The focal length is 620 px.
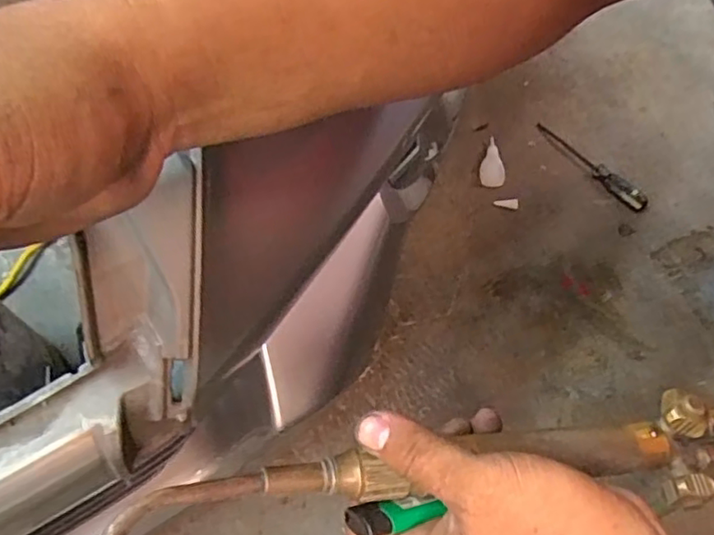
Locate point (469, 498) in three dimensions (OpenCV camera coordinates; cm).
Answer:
(4.7, 9.6, 24.9)

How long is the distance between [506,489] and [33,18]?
0.228m

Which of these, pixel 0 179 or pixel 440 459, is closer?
pixel 0 179

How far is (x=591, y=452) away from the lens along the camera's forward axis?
328mm

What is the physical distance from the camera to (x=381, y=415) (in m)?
0.287

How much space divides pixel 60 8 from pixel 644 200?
0.818m

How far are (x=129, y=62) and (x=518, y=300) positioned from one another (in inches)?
27.10

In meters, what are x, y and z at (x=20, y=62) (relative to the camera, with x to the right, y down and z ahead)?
(-0.085, -0.052, 0.165)

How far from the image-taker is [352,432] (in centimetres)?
76.0

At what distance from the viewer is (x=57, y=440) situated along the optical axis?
355 mm

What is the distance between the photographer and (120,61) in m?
0.187

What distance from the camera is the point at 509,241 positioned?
85.3 cm

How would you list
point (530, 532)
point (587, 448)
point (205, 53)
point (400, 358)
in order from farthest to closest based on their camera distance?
1. point (400, 358)
2. point (587, 448)
3. point (530, 532)
4. point (205, 53)

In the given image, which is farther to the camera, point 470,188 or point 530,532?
point 470,188

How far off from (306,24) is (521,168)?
0.721m

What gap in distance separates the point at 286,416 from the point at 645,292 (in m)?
0.529

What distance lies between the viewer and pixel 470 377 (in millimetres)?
776

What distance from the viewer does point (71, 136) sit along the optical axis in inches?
6.60

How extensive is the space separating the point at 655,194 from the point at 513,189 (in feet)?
0.634

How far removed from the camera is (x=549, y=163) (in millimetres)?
904

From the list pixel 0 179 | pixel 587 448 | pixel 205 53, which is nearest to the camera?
pixel 0 179

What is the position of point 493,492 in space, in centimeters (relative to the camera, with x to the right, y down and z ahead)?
(5.6, 9.2, 24.7)

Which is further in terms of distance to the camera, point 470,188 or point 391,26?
point 470,188
